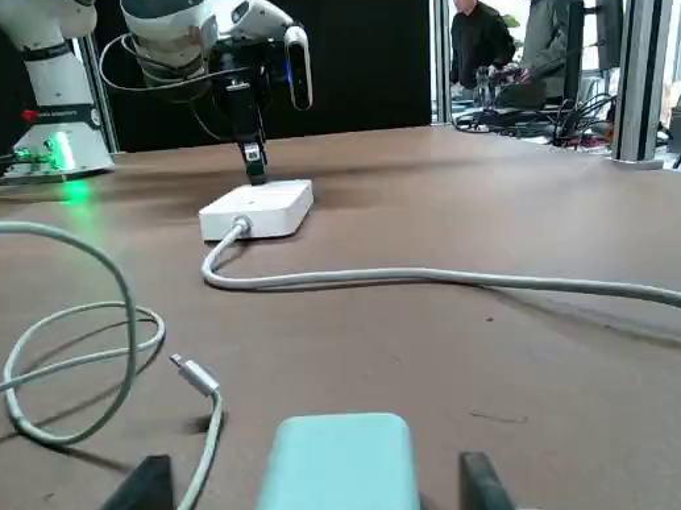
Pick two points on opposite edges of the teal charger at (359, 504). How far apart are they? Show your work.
Actual size ≈ 4.0 cm
Endpoints: (257, 504), (420, 504)
Size in the image = 420 − 257 = 163 px
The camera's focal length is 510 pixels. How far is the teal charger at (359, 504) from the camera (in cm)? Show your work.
Distance from the camera = focal length × actual size ÷ size in the image = 510 × 4.0 ÷ 163 = 12.5 cm
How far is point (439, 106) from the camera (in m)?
1.869
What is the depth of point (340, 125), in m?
1.796
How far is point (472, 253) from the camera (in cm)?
37.9
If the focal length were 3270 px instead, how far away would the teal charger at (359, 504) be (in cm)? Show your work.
Distance from the camera = focal length × actual size ÷ size in the image = 3270 × 4.0 ÷ 163 = 80.2 cm
